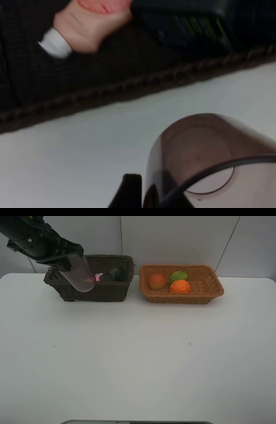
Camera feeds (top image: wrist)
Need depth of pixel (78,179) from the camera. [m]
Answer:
0.30 m
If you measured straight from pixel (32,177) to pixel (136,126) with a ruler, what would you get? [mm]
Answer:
116 mm
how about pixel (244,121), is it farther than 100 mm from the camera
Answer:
yes
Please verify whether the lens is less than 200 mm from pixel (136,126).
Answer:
no
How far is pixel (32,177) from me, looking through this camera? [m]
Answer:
0.30 m
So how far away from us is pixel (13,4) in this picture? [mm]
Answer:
329 mm
